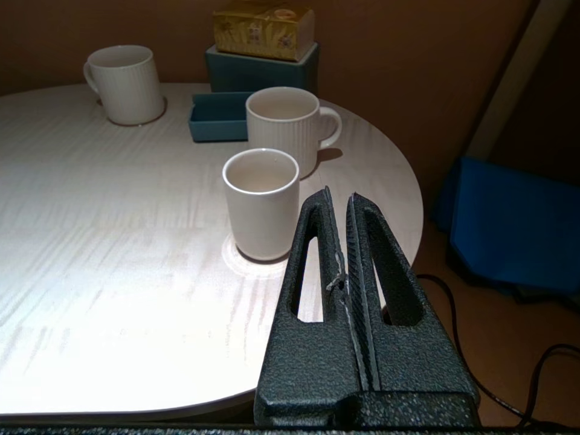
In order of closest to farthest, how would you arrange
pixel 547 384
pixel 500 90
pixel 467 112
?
1. pixel 547 384
2. pixel 500 90
3. pixel 467 112

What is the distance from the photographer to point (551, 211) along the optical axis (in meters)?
0.693

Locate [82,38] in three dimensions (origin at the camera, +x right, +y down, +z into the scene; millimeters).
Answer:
(-366, -317, 700)

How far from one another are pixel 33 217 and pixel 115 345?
0.759 ft

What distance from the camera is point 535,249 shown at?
0.672 m

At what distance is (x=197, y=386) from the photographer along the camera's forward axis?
0.317 m

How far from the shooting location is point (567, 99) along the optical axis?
2.204 feet

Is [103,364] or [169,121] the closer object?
[103,364]

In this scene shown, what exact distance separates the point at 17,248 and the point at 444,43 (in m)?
0.713

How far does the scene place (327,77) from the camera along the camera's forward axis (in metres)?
0.733

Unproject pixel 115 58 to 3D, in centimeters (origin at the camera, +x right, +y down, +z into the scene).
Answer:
(-27.5, -25.2, 62.5)

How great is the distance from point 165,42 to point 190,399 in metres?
0.617

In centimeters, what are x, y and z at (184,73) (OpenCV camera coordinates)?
(-19.7, -27.1, 73.7)

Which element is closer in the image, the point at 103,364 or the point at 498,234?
the point at 103,364

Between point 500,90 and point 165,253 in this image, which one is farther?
point 500,90

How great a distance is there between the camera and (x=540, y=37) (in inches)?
24.53

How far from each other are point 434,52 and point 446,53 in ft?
0.078

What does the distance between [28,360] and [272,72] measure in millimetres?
472

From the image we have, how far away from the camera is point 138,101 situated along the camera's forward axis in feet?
1.999

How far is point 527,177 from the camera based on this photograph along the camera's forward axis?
73.6 centimetres

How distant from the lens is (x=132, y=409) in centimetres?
30.6

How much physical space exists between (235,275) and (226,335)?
0.068 metres

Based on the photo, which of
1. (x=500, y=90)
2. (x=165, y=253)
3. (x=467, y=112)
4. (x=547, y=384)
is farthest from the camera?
(x=467, y=112)
